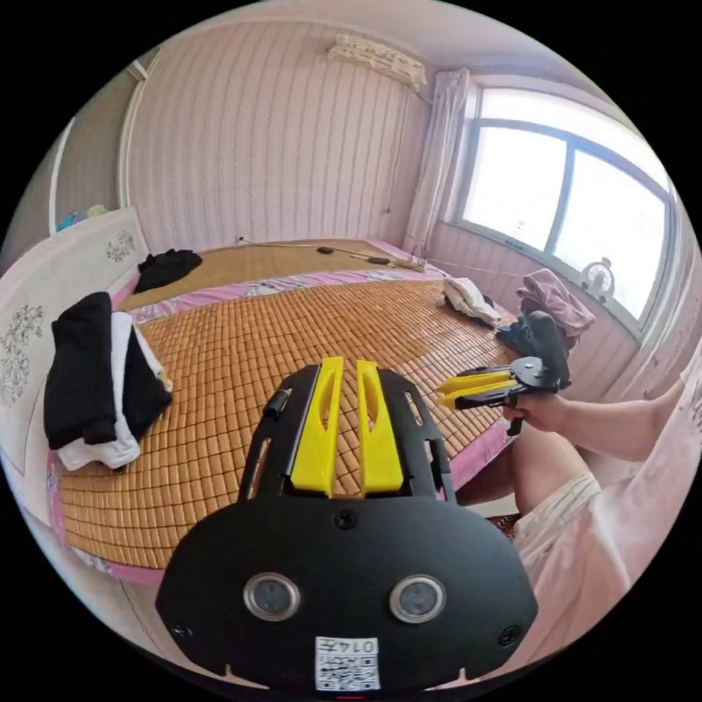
Prompt: I'd like to know which is nearer the camera: the spot at [481, 445] or the spot at [306, 253].
Response: the spot at [481, 445]

Prompt: How far is the spot at [357, 216] located from the spot at [481, 445]? A rough figure will do.
Response: approximately 95 inches

Prompt: Estimate the distance from the camera to the spot at [356, 328]. A rough figure will do.
Response: approximately 32 inches

Prompt: Which one is farther, camera-wise: the spot at [357, 216] or the spot at [281, 273]?
Response: the spot at [357, 216]

Prompt: What's the depth to the spot at [433, 305]? A rough figure will do.
Response: approximately 43 inches

Prompt: Tell me the distance from the viewpoint to the spot at [345, 185]. A rough figure will do.
Response: approximately 67 inches

Prompt: How long would a straight line from the spot at [306, 253] to the spot at [281, 273] be? A rough figure will do.
Response: approximately 20 inches

